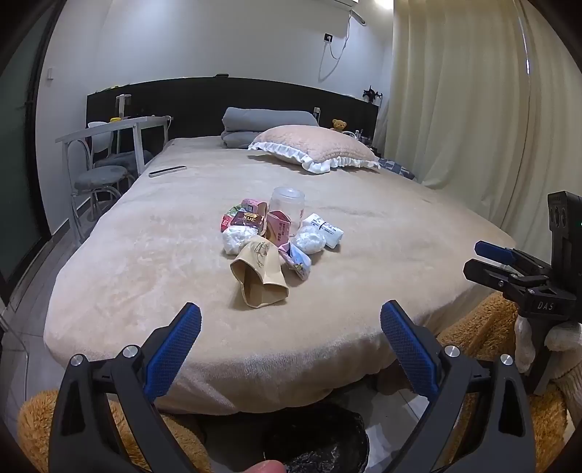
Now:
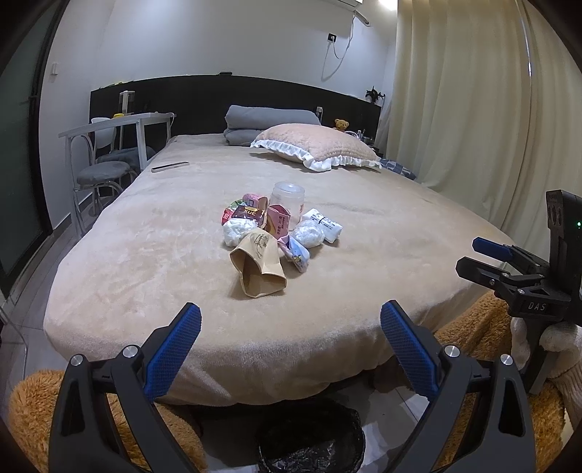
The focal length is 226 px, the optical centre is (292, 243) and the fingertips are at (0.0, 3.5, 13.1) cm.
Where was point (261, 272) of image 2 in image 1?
[262, 282]
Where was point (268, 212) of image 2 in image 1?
[268, 218]
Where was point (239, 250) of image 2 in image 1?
[239, 261]
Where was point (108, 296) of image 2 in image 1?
[107, 309]
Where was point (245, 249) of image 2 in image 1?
[245, 260]
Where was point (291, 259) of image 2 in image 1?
[293, 267]
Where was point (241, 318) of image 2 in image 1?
[244, 330]
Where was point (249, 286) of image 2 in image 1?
[250, 296]
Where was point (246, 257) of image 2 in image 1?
[246, 268]
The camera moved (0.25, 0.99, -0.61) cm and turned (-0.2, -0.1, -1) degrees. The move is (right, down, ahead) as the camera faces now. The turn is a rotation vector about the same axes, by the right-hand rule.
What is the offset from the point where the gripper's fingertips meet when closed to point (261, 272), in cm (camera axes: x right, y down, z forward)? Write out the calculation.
Match in image 1: (262, 282)
Lens distortion: small
Without the rotation = (262, 282) rotated by (0.2, 0.1, 1) degrees = (262, 281)
Disparity in y = 281 − 272 = 9 px, too small to triangulate
Depth by eye ≈ 26.2 cm
Right of the camera = (x − centre x) × depth ÷ focal length = (261 − 292) × 26.2 ÷ 226 = -3.6 cm
Down from the camera = (y − centre y) × depth ÷ focal length = (272 − 243) × 26.2 ÷ 226 = 3.4 cm
From the fingertips = (right, down, depth) − fingertips = (-3.6, 3.4, 26.2) − (0.0, 3.5, 13.1) = (-3.6, -0.1, 13.1) cm
Between the fingers? no
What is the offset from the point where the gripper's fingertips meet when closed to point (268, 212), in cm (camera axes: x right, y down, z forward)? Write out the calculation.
Match in image 1: (268, 218)
Lens distortion: small
Without the rotation = (268, 218) rotated by (0.2, 0.1, 1) degrees = (269, 217)
Disparity in y = 217 − 212 = 5 px, too small to triangulate
Depth by eye ≈ 36.3 cm
Right of the camera = (x − centre x) × depth ÷ focal length = (268 − 292) × 36.3 ÷ 226 = -3.9 cm
Down from the camera = (y − centre y) × depth ÷ focal length = (212 − 243) × 36.3 ÷ 226 = -5.0 cm
From the fingertips = (right, down, depth) − fingertips = (-3.9, -5.0, 36.3) − (0.0, 3.5, 13.1) = (-3.9, -8.5, 23.2) cm
Between the fingers? no
